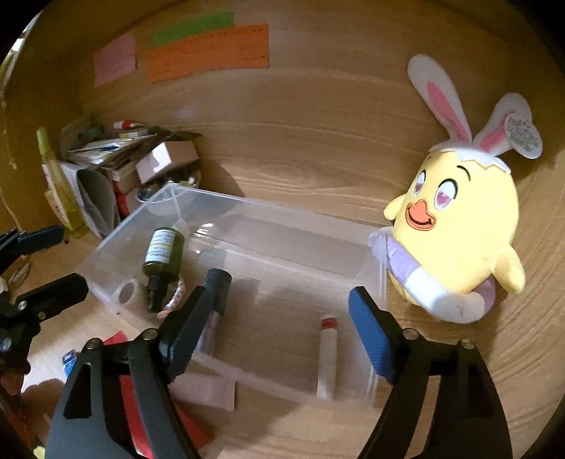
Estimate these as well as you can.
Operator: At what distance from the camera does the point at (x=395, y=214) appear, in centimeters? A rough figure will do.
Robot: 27 centimeters
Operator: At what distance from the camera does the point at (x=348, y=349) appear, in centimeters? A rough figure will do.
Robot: 18 centimeters
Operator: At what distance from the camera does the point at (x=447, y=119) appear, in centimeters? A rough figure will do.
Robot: 16 centimeters
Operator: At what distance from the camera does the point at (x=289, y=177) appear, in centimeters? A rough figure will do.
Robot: 31 centimeters
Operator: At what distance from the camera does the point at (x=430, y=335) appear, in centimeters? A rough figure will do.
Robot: 18 centimeters
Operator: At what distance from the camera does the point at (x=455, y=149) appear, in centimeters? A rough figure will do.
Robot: 14 centimeters
